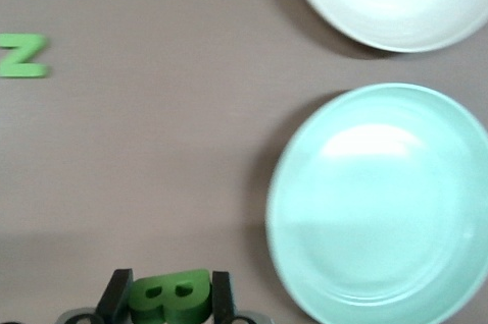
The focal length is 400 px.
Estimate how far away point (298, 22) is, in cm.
30.6
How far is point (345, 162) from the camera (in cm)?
31.2
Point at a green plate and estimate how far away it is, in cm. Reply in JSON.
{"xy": [387, 215], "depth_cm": 32.1}
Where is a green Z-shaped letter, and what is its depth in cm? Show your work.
Pixel: (26, 44)
Opposite edges: (19, 34), (19, 76)
Span in the image = 76 - 34 = 42 px
Physical span ~ 2.9 cm
Depth = focal length * physical span / span in the image = 400 * 2.9 / 42 = 27.6 cm
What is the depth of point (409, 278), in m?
0.33
